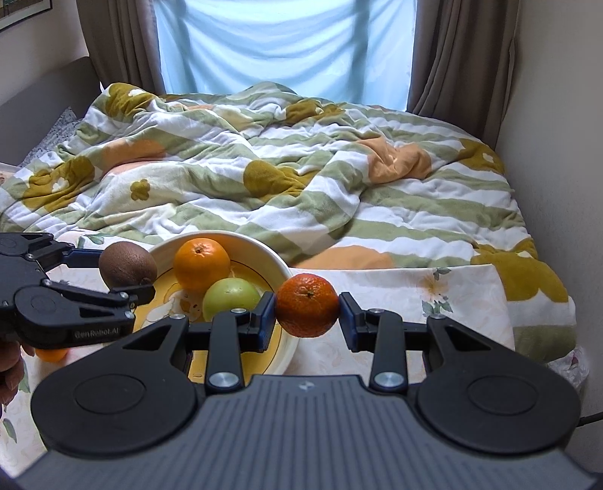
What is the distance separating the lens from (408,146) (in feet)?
2.561

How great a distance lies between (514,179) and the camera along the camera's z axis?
2.794ft

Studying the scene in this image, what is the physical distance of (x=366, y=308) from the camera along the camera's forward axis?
0.271 metres

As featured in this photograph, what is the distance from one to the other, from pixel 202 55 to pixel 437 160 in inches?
49.52

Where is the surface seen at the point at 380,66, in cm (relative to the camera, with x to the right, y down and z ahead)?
(35.9, -79.0, 114.4)

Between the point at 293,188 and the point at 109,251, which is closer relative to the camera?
the point at 109,251

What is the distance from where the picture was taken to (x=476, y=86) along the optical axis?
935 mm

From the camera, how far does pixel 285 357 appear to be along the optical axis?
204 millimetres

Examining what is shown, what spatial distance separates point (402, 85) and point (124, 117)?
1242 millimetres

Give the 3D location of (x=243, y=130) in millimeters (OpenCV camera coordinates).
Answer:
(-207, -339, 891)

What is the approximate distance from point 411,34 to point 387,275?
125.1 centimetres

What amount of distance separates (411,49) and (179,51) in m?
1.193

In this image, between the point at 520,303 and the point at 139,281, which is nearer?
the point at 139,281

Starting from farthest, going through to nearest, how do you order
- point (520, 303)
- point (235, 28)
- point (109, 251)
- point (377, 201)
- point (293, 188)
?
1. point (235, 28)
2. point (377, 201)
3. point (293, 188)
4. point (520, 303)
5. point (109, 251)

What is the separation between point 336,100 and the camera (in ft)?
4.263

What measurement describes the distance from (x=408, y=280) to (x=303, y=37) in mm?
1257

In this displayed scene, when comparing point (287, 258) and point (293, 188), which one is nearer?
point (287, 258)

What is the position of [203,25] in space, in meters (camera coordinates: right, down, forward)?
(-0.513, -1.044, 1.075)

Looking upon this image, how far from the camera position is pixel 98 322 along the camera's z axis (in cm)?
12.9

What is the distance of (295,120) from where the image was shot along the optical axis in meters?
0.960

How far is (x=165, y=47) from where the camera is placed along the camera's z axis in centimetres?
112.8

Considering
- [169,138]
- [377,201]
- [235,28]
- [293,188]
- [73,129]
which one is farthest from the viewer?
[235,28]

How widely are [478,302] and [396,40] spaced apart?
1.261 m
